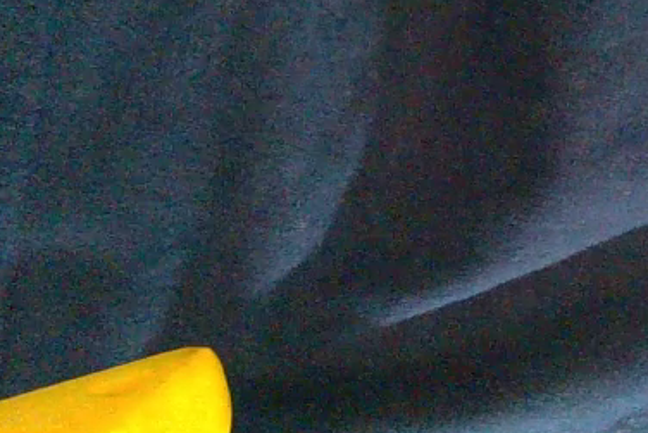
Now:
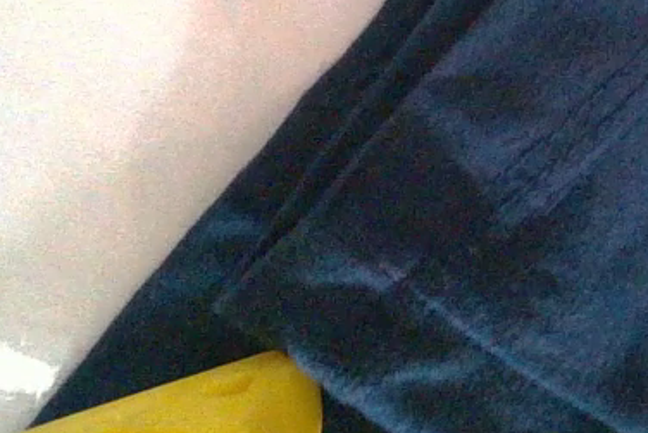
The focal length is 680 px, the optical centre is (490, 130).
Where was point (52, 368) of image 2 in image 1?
out of view
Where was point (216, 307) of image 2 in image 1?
moved
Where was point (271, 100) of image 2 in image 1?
out of view
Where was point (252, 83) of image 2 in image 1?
out of view
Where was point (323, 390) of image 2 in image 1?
on the gripper
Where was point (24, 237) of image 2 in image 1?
out of view
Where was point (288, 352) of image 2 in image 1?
on the gripper
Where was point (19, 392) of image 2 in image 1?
out of view
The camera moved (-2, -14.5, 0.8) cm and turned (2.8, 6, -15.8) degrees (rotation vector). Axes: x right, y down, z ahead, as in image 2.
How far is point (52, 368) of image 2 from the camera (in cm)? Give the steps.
In image 1: out of view, so can't triangulate
Estimated depth ≈ 9.4 cm
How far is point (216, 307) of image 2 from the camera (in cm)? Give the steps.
In image 1: it moved, so can't triangulate
Estimated depth ≈ 9.3 cm
